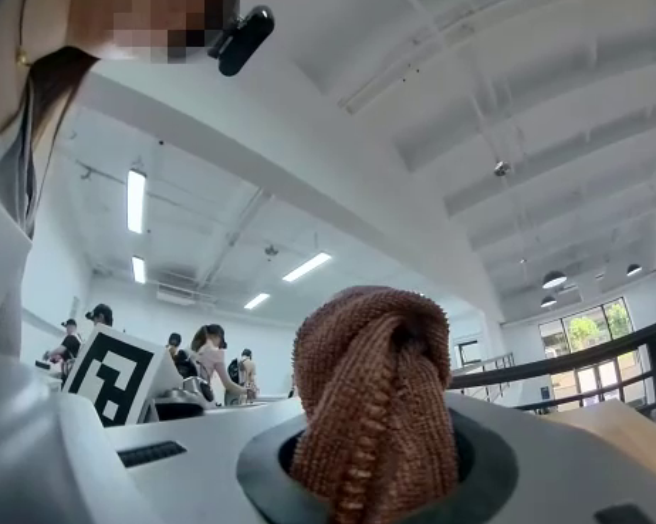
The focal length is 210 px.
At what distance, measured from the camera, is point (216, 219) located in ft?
12.481

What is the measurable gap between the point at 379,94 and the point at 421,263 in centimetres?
191.6

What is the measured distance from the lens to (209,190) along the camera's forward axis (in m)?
3.213

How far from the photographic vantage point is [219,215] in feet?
12.210

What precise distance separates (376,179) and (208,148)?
1510mm

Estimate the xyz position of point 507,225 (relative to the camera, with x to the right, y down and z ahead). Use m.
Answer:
(3.865, -0.903, 3.655)

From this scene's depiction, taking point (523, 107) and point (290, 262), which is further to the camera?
point (290, 262)

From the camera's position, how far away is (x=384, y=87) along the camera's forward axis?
1846mm

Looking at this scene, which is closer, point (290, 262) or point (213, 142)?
point (213, 142)

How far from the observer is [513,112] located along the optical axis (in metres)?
1.781

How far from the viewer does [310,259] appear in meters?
3.784

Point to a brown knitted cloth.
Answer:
(378, 411)

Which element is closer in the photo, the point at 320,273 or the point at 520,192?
the point at 520,192

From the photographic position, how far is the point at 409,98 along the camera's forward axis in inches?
78.01

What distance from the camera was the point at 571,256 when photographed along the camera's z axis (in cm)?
367.7

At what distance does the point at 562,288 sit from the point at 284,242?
8.228m

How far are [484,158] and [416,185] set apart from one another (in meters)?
1.180

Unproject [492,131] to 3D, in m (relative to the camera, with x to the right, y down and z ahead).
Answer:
(2.053, -1.819, 2.094)
